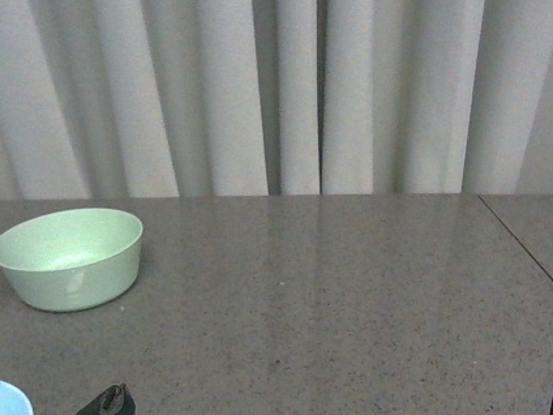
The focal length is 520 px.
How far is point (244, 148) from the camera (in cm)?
61.1
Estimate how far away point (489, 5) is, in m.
0.56
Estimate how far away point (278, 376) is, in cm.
34.2
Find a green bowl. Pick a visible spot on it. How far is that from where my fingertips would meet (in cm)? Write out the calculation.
Where the fingertips would meet: pixel (327, 395), depth ≈ 10.0 cm
Green bowl: pixel (34, 253), depth ≈ 45.4 cm
Forward = object depth - fingertip depth = 45.4 - 10.0 = 35.4 cm
Right of the fingertips ≈ -22.9 cm
Down from the fingertips ≈ -4.4 cm
Straight-line distance = √(forward² + right² + down²) = √(35.4² + (-22.9)² + (-4.4)²) = 42.4 cm
